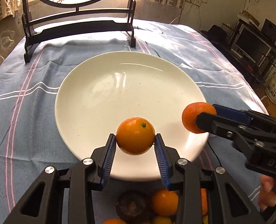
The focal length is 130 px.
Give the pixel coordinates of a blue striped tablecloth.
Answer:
(21, 104)

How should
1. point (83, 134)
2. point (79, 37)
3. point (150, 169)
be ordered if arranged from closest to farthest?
1. point (150, 169)
2. point (83, 134)
3. point (79, 37)

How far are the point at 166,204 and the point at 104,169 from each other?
96mm

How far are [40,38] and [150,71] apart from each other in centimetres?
36.5

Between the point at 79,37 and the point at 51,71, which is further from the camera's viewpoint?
the point at 79,37

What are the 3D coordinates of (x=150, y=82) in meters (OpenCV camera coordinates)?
(0.027, -0.061, 0.259)

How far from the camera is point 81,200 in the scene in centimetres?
4.7

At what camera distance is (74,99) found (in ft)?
0.638

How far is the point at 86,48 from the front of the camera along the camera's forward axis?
0.321m

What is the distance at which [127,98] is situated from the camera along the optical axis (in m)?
0.227

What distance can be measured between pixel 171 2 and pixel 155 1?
15.3 cm

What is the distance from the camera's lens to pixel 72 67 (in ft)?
0.866

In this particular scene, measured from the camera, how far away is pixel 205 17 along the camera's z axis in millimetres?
947

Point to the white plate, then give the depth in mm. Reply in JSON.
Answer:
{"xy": [102, 94], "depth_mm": 222}

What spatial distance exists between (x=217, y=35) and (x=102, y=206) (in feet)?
4.715

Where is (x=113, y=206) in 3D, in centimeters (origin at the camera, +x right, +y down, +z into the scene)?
(-3.0, 12.1, 12.9)

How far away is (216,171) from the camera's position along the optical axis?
65mm

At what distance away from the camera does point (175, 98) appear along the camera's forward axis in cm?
24.5

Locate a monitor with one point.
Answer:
(249, 39)

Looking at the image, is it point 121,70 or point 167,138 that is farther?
point 121,70
